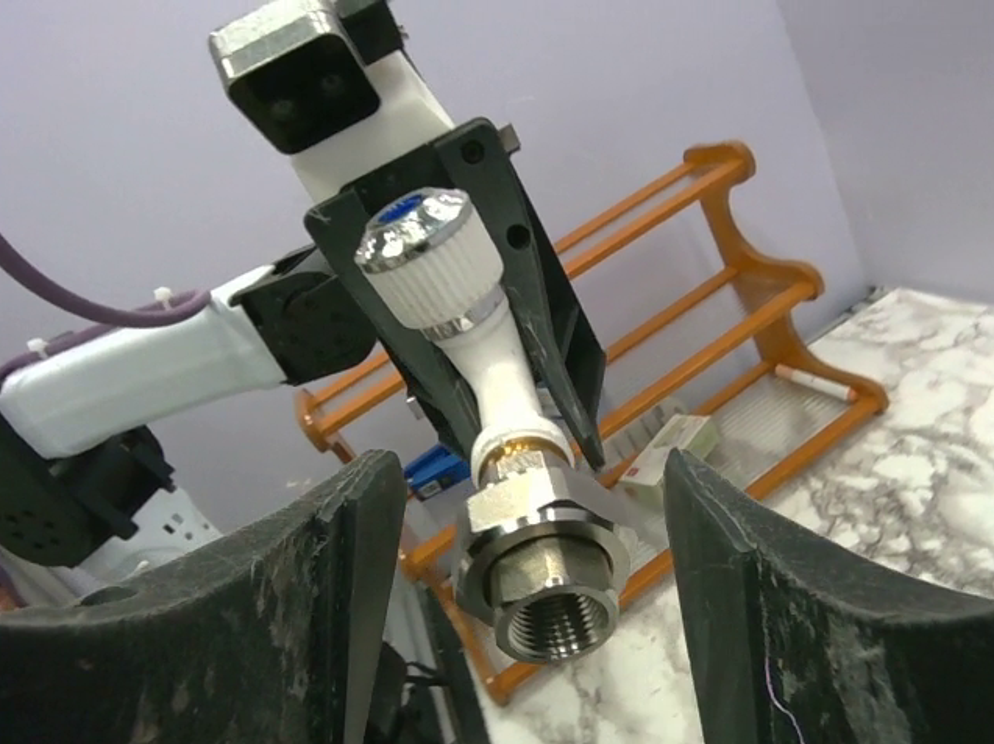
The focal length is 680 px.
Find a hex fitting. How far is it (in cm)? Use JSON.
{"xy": [543, 557], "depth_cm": 13.6}
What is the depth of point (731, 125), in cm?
83.6
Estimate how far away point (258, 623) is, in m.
0.079
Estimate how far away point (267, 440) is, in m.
0.755
